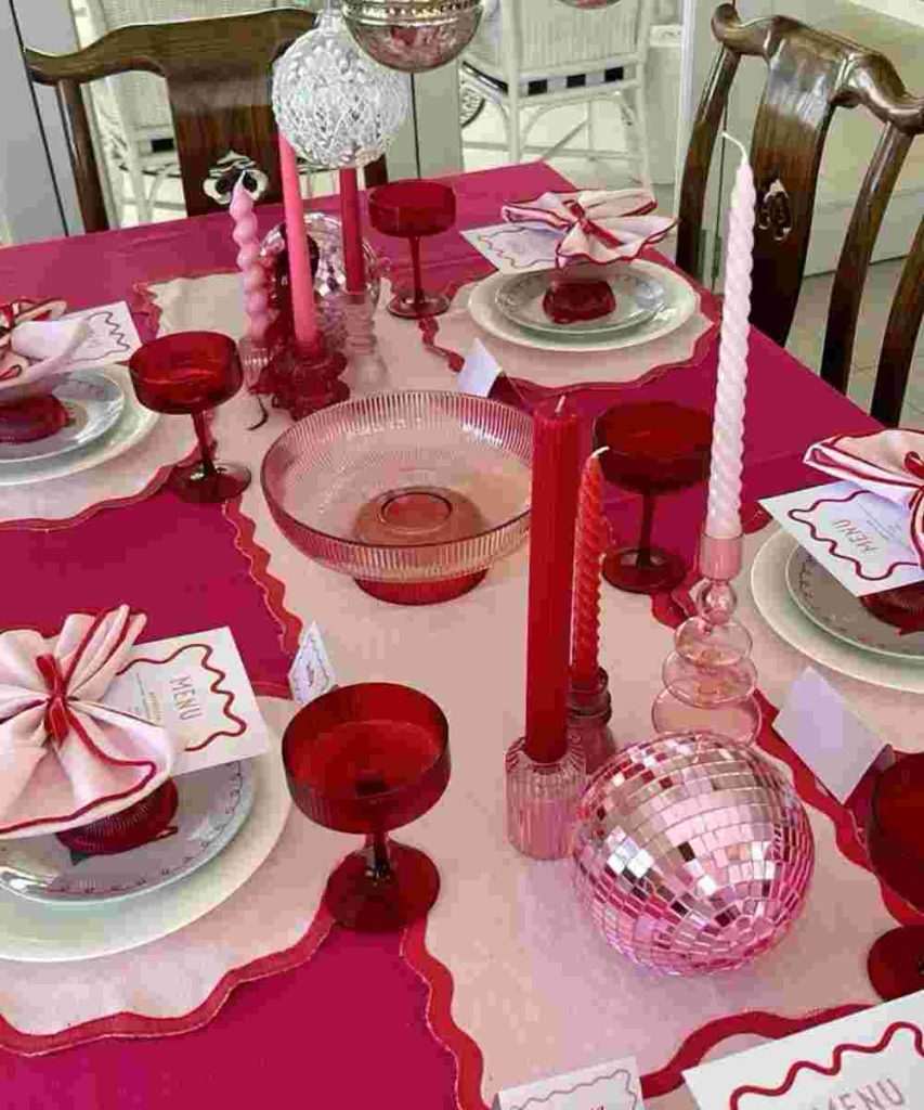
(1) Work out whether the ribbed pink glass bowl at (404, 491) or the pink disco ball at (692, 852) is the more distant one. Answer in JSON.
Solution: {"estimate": "ribbed pink glass bowl"}
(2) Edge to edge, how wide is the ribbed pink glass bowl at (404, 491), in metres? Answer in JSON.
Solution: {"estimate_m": 0.207}
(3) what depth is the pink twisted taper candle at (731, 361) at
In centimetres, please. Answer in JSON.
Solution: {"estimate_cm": 108.1}
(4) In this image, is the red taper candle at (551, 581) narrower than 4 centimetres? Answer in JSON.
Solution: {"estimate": true}
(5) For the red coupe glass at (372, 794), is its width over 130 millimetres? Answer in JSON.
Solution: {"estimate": false}
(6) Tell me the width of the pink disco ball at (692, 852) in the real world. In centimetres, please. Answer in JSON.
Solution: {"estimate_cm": 13.2}
